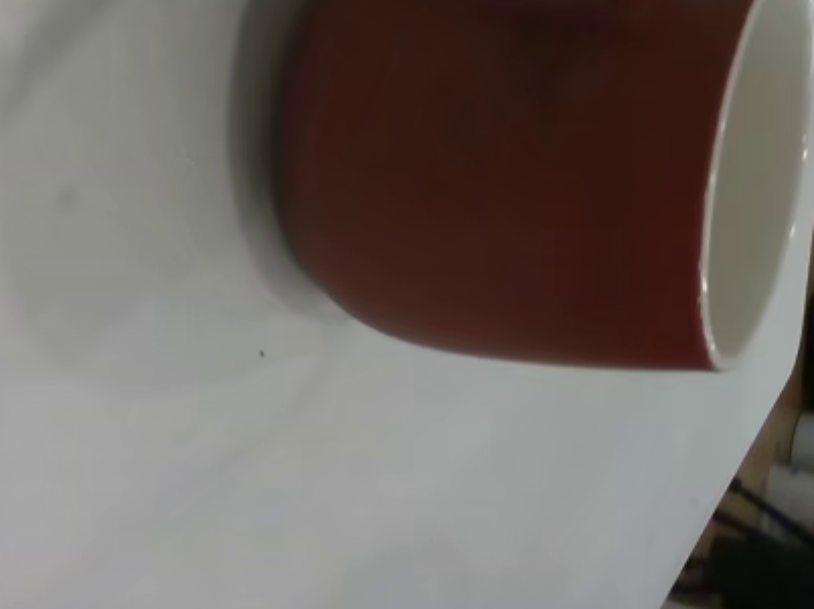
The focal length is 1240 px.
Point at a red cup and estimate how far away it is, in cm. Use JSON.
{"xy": [545, 100], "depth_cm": 21.3}
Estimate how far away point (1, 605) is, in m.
0.198
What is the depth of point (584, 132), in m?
0.211
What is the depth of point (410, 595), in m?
0.339
